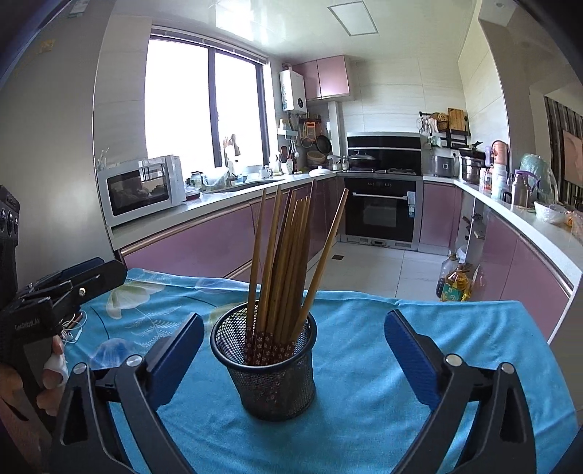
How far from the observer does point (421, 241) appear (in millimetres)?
2068

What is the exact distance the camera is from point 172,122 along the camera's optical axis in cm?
126.9

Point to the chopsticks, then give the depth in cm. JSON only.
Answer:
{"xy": [288, 263], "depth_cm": 21.5}

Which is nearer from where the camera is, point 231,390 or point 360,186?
point 231,390

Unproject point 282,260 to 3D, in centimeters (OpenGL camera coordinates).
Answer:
(-1.0, -0.8, -21.4)

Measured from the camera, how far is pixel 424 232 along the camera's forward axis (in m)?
2.015

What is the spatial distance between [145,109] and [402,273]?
94.45 inches

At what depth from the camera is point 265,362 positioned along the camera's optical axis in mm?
188

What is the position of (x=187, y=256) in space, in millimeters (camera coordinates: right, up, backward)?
(-441, -15, -871)

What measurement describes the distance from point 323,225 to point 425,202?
1.072 metres

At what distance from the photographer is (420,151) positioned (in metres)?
2.060

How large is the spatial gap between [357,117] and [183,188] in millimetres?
2368

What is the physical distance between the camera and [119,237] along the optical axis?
59.9 centimetres

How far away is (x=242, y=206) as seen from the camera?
1.131 metres

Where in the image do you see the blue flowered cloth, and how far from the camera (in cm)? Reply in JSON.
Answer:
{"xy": [456, 328], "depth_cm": 24.9}

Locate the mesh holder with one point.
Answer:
[268, 368]

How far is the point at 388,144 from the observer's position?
2219 millimetres

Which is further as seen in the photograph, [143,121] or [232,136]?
[232,136]

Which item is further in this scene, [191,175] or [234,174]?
[234,174]

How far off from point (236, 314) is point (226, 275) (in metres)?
0.929
